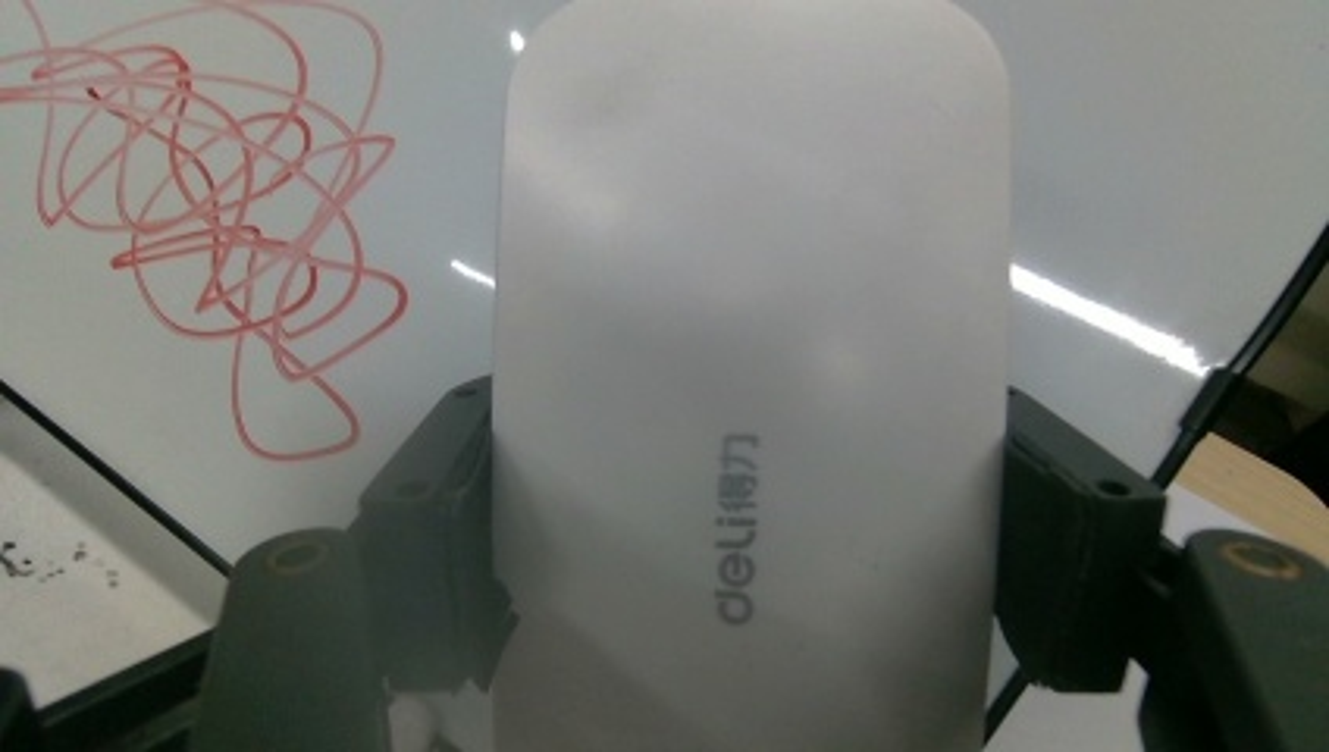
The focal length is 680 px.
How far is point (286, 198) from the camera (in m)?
0.160
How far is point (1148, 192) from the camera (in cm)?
12.4
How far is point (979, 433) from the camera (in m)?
0.078
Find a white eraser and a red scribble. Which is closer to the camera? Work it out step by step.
White eraser: pixel (750, 393), depth: about 7.7 cm
Red scribble: pixel (205, 236), depth: about 16.4 cm
Depths: 7.7 < 16.4
Closer to the camera: white eraser
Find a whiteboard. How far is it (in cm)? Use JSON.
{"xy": [189, 95], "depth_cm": 16.6}
